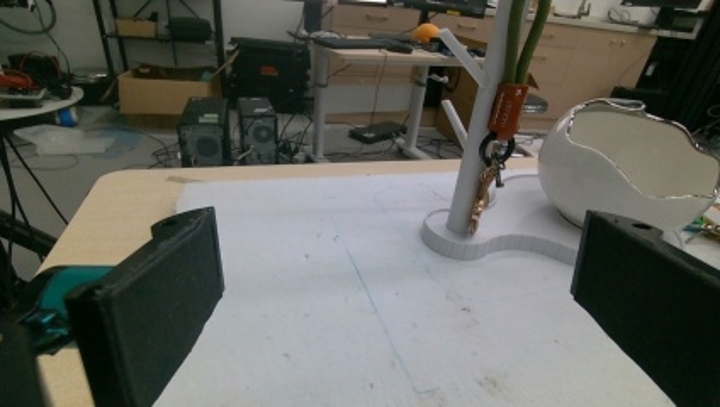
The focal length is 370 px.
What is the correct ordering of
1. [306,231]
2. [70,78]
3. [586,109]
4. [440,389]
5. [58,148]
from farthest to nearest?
[70,78] → [58,148] → [586,109] → [306,231] → [440,389]

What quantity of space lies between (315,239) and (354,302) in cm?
7.5

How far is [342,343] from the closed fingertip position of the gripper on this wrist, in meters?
0.13

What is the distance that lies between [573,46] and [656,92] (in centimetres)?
72.5

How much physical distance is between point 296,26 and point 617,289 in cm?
313.8

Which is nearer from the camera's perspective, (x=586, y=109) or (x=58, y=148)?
(x=586, y=109)

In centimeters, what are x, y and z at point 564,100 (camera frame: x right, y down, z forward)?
(168.6, -84.6, 302.7)

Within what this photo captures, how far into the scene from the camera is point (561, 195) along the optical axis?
322 mm

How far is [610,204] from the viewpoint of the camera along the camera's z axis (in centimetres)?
29.1

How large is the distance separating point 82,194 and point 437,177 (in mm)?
1685

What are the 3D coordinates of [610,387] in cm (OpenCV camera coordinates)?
(14.1, 10.4, 20.6)

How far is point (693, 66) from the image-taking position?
1164mm

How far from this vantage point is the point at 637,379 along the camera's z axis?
21.3 cm

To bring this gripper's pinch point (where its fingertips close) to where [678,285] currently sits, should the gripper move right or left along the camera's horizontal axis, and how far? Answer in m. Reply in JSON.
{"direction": "right", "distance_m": 0.048}

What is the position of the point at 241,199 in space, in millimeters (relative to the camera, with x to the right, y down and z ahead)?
(-112, -4, 349)

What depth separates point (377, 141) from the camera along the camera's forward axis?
2.37 meters

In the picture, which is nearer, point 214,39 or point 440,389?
point 440,389

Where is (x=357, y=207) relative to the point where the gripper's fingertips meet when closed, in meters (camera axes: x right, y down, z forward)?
(-0.012, -0.003, 0.241)

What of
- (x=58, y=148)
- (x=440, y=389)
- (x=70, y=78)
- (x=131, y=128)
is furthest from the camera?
(x=70, y=78)

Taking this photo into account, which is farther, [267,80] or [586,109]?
[267,80]

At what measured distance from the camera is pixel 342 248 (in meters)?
0.30

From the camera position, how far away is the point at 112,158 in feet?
6.05

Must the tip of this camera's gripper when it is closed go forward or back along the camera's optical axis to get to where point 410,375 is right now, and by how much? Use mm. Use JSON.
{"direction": "forward", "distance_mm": 87}

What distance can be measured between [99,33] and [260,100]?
1615 millimetres

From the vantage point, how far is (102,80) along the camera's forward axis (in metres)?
2.46

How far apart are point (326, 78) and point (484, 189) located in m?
1.60

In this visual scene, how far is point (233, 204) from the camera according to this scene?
0.34 meters
